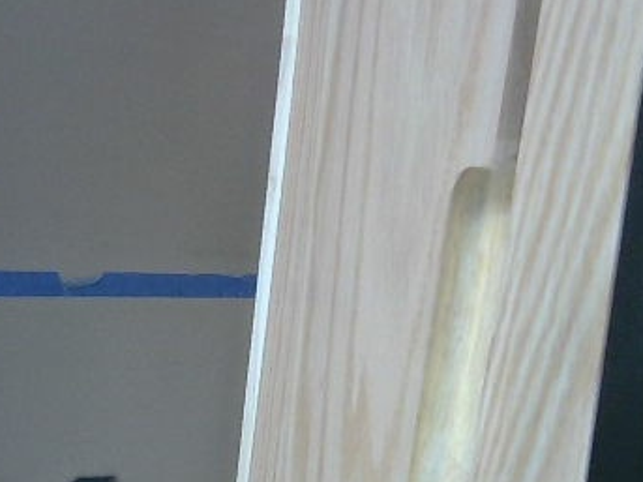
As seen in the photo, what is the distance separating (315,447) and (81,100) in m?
0.151

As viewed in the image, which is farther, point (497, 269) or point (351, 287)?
point (351, 287)

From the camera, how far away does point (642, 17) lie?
0.169 meters

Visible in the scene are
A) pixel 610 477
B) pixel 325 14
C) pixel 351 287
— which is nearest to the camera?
pixel 610 477

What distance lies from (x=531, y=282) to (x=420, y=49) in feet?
0.270

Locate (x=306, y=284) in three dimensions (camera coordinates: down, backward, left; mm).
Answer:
(15, -310, 5)

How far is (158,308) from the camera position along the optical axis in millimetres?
345

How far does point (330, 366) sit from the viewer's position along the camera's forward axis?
0.286 metres

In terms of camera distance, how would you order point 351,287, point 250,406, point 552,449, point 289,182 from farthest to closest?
point 250,406, point 289,182, point 351,287, point 552,449

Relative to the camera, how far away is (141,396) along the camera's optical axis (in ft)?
1.140

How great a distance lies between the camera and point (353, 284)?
274mm

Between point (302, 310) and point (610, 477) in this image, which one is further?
point (302, 310)

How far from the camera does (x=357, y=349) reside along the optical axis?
269 mm

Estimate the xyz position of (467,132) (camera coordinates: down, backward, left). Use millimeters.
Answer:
(-27, -220, -36)

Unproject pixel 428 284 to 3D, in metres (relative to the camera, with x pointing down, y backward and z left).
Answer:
(0.011, -0.233, -0.028)

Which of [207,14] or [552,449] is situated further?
[207,14]

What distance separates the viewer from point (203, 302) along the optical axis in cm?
35.1

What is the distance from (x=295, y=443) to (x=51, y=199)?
0.126 m

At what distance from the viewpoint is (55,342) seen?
1.088 feet

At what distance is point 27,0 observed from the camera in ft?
1.019

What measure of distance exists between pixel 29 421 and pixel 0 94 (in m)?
0.122

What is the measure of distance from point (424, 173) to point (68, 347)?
168 mm

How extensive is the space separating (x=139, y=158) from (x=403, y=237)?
130 millimetres
